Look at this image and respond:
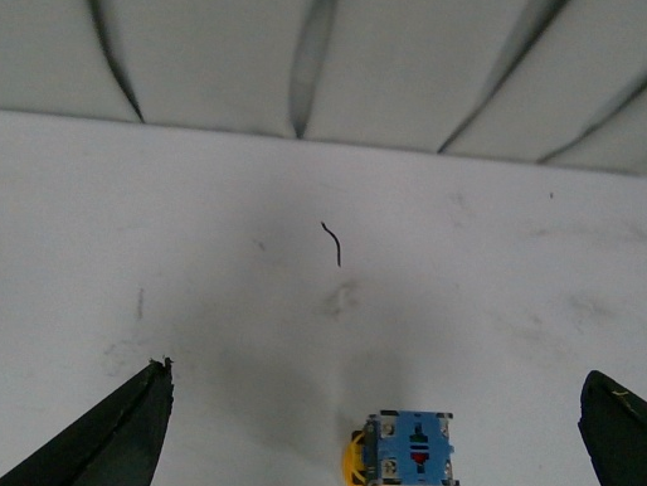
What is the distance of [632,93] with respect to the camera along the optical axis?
0.319 metres

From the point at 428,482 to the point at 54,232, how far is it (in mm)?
258

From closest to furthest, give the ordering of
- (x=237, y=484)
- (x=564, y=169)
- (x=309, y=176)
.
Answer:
(x=237, y=484) < (x=309, y=176) < (x=564, y=169)

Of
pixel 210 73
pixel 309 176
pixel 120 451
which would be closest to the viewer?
pixel 120 451

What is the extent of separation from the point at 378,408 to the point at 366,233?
11.9 centimetres

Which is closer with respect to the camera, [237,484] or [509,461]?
[237,484]

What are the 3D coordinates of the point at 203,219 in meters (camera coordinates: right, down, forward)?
(-0.079, -0.015, 0.330)

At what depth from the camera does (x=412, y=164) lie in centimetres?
38.4

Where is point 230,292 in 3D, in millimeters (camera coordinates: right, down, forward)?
(-56, 30, 305)

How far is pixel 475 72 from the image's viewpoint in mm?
296

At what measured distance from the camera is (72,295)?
28.9 centimetres

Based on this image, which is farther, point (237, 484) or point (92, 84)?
point (92, 84)

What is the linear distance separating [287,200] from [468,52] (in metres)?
0.147

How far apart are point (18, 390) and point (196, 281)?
0.359 feet

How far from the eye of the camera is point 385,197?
364mm

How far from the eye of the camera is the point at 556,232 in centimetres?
37.2

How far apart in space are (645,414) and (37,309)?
29.5cm

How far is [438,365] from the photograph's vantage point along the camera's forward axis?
0.300m

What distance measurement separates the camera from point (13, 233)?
0.999 feet

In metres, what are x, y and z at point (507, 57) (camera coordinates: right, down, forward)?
(0.106, -0.107, 0.291)

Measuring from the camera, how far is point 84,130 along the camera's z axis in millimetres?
353

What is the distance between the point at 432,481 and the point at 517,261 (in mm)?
201

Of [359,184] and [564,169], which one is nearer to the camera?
[359,184]
